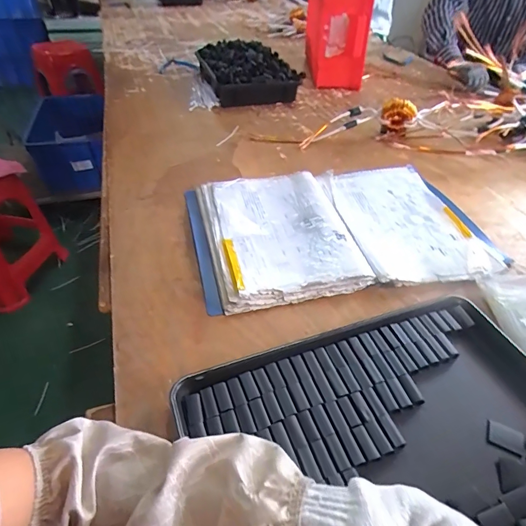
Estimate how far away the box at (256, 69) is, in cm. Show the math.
Edges: (204, 79), (303, 72)
True size: about 30.5 cm
Apparent size = sqrt((303 - 204)^2 + (79 - 72)^2) = 99 px
Focal length: about 370 px
Distance = focal length * true size / apparent size = 370 * 30.5 / 99 = 114.0 cm
